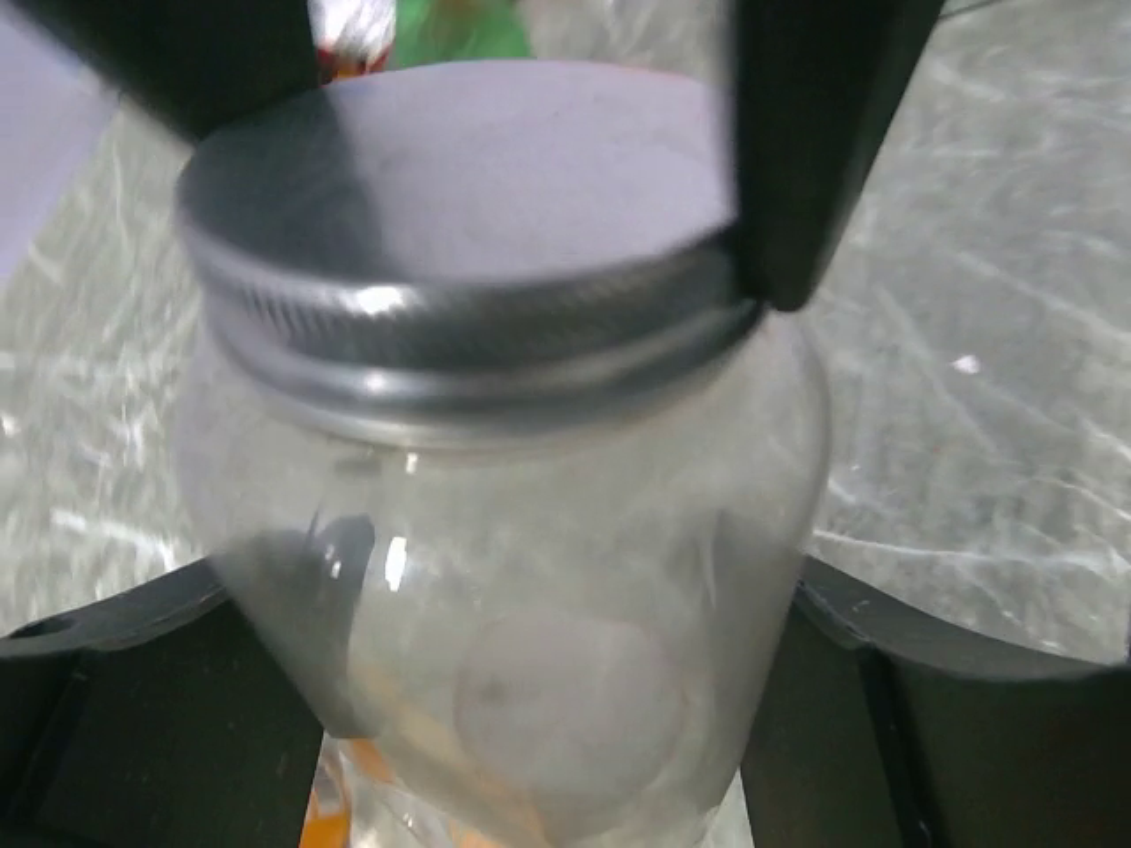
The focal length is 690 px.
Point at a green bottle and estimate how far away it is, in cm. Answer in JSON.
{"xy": [437, 30], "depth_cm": 30.6}
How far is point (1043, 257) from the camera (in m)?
0.31
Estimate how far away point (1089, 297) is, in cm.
30.3
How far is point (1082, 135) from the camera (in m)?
0.33
